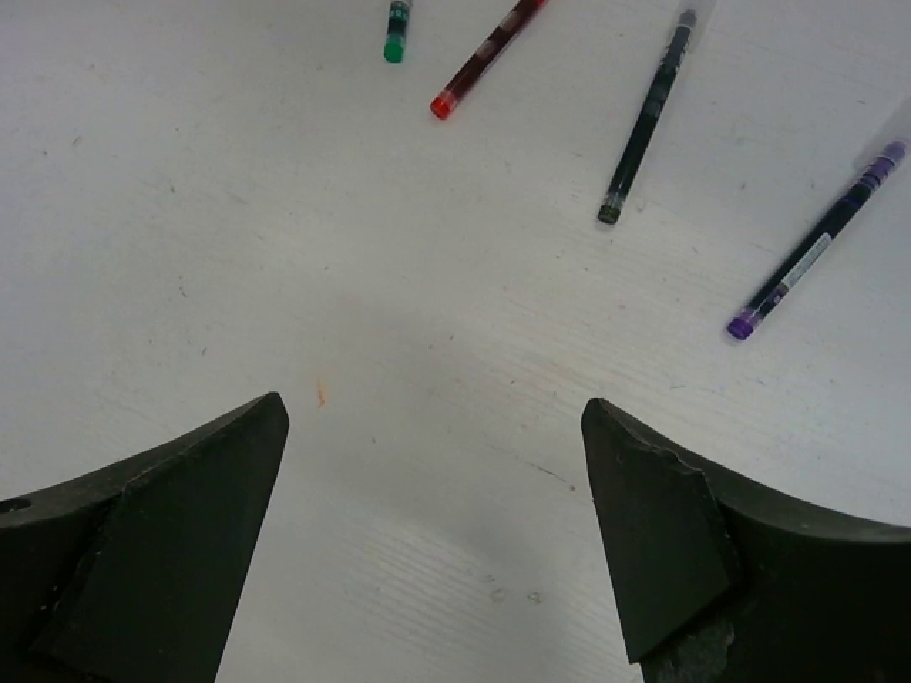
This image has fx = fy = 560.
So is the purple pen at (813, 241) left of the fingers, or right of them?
right
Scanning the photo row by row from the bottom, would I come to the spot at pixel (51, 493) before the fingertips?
Yes.
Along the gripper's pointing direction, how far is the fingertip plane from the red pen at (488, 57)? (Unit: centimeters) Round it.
20
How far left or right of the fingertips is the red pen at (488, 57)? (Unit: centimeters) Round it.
right 2
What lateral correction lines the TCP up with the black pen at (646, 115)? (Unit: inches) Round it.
right 4
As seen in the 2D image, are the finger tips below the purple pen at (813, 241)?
Yes.
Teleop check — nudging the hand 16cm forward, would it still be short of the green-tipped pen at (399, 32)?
Yes.
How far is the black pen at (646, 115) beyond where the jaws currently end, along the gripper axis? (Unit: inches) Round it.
7
